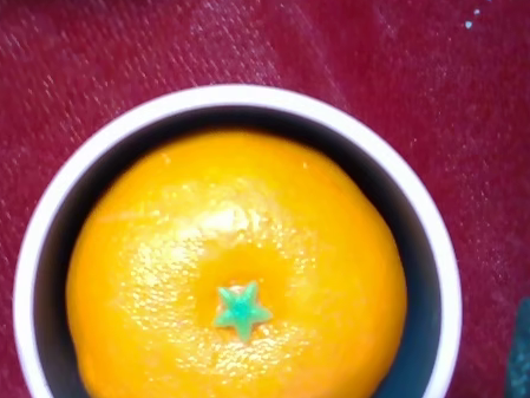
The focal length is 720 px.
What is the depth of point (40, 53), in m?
0.198
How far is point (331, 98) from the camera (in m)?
0.194
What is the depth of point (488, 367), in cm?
19.1
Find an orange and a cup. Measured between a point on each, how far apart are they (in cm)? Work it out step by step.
Orange: pixel (233, 293), depth ≈ 13.5 cm
Cup: pixel (39, 246), depth ≈ 14.4 cm
Gap across the image ≈ 3.9 cm
Depth gap = 14.4 - 13.5 = 0.9 cm
Total distance = √(gap across the image² + depth gap²) = √(3.9² + 0.9²) = 4.0 cm
